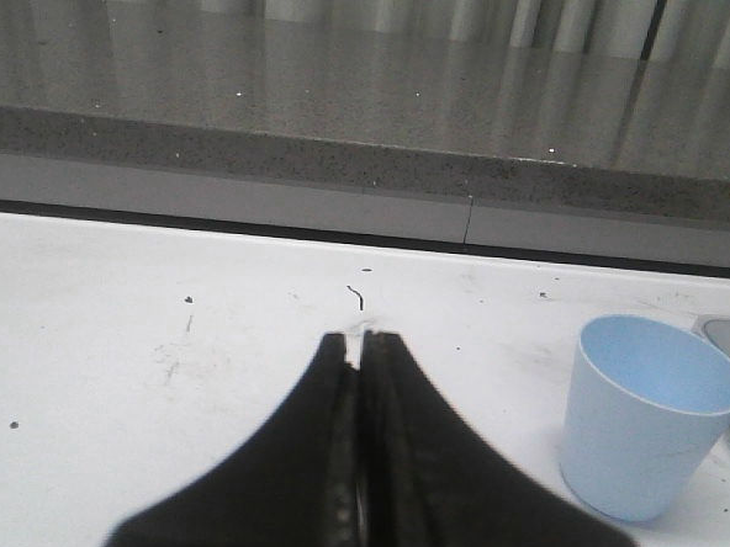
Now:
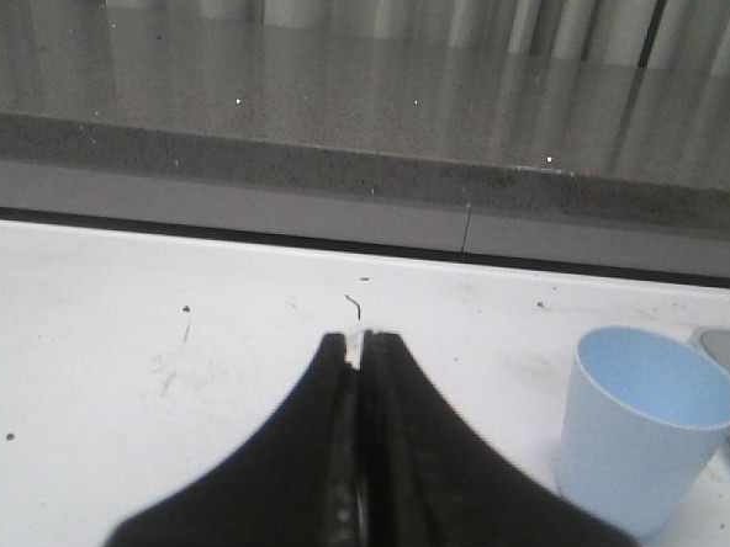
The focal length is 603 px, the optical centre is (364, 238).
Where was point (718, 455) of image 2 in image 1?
[721, 440]
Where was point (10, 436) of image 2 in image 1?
[14, 425]
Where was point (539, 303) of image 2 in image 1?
[541, 293]
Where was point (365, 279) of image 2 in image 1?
[367, 269]
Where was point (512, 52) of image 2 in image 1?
[514, 45]
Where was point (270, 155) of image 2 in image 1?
[272, 147]
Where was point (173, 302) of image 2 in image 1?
[175, 293]
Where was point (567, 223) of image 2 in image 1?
[569, 214]
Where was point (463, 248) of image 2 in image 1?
[465, 239]
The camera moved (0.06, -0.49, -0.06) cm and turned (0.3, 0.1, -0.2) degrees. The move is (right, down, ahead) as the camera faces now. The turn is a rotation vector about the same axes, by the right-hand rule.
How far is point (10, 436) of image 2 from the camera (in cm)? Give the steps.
Same point in image 1: (14, 425)
Lens distortion: small
Corrected for the turn = (14, 425) rotated by (-0.3, -0.1, 0.2) degrees = (11, 427)
Disparity in y = 427 - 436 = -9 px, too small to triangulate
Estimated depth ≈ 32.6 cm
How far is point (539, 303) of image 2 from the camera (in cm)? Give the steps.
Same point in image 1: (541, 293)
Lens distortion: small
Corrected for the turn = (541, 293) rotated by (-0.3, -0.1, 0.2) degrees = (540, 297)
Disparity in y = 297 - 303 = -6 px, too small to triangulate
Estimated depth ≈ 50.5 cm
